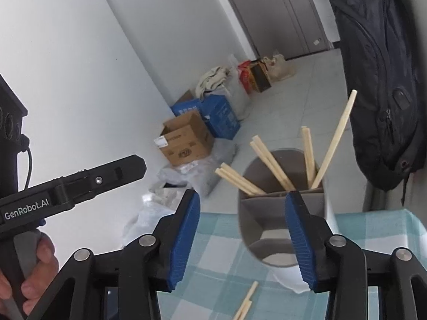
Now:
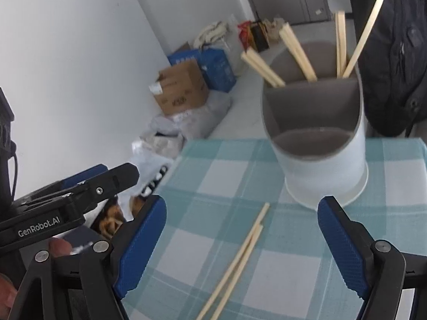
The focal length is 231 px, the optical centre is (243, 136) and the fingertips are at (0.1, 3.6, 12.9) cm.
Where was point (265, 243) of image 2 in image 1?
[253, 316]
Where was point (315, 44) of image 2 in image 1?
[285, 152]
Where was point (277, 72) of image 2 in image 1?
[251, 180]
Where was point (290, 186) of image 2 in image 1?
[274, 273]
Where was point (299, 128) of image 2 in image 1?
[278, 229]
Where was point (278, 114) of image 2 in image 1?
[258, 216]
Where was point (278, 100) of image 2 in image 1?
[255, 207]
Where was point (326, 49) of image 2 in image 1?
[296, 157]
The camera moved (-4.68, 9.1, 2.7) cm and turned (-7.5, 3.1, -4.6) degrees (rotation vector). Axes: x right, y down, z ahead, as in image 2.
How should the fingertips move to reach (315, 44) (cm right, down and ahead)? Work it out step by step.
In image 1: (285, 152)
Lens distortion: too large to triangulate
Depth by eye ≈ 23.5 cm
Right of the camera ≈ 8.1 cm
Down from the camera ≈ -10.3 cm
From the fingertips = (right, down, depth) − fingertips = (8.1, -10.3, 23.5) − (0.1, 3.6, 12.9) = (8.0, -13.9, 10.6) cm
Would the fingertips close on that exact spot? no
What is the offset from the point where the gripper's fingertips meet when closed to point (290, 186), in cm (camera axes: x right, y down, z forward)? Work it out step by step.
In image 1: (274, 273)
Lens distortion: too large to triangulate
Depth by eye ≈ 28.2 cm
Right of the camera ≈ 6.0 cm
Down from the camera ≈ 6.3 cm
From the fingertips = (right, down, depth) − fingertips = (6.0, 6.3, 28.2) − (0.1, 3.6, 12.9) = (5.9, 2.7, 15.3) cm
Would the fingertips close on that exact spot? no
